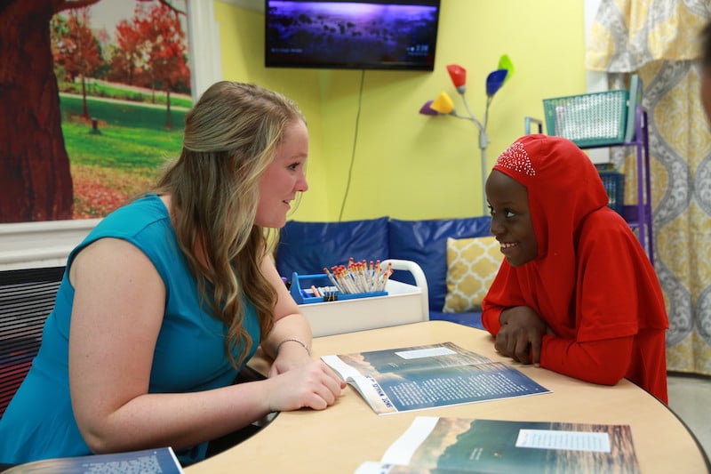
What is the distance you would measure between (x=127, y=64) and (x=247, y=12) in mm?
983

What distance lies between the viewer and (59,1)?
269 centimetres

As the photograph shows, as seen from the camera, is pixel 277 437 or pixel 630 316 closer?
pixel 277 437

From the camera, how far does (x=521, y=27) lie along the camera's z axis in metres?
3.41

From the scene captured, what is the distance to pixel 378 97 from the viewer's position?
3957 millimetres

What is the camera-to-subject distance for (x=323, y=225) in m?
3.55

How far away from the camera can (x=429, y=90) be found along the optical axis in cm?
377

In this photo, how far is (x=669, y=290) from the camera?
3068mm

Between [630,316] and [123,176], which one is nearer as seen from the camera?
[630,316]

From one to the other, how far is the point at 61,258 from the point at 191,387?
1.90 m

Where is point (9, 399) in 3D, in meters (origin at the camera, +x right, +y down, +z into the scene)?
(-0.69, 0.33, 1.20)

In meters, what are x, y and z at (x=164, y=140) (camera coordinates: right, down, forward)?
(-1.00, -0.51, 3.14)

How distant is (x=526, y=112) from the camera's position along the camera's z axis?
3.42 m

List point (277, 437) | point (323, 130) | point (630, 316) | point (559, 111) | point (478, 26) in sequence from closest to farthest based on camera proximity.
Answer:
point (277, 437)
point (630, 316)
point (559, 111)
point (478, 26)
point (323, 130)

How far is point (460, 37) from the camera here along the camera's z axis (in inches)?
143

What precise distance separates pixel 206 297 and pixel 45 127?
78.1 inches

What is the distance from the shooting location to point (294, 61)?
3607 mm

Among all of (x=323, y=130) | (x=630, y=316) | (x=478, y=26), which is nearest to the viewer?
(x=630, y=316)

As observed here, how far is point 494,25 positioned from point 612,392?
294 centimetres

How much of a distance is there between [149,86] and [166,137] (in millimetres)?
267

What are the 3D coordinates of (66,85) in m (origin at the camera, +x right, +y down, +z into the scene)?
(-1.31, -0.69, 2.71)

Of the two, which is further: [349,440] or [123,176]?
[123,176]

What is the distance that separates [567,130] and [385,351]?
199cm
